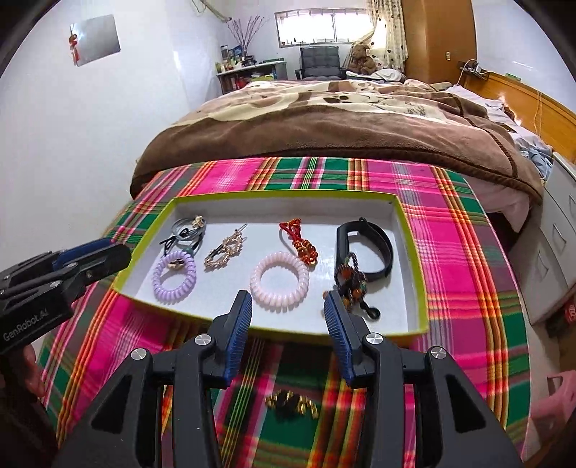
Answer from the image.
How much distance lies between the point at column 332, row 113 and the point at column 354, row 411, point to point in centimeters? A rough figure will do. 84 cm
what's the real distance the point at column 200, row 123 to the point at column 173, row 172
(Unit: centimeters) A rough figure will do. 46 cm
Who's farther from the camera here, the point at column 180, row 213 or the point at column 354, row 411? The point at column 180, row 213
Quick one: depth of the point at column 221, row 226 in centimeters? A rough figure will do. 26 cm
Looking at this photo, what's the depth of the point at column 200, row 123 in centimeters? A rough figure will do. 72 cm
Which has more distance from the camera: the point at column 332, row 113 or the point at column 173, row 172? The point at column 332, row 113
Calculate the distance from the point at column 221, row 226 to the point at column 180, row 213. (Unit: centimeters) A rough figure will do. 7 cm
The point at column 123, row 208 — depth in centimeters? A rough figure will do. 124 cm
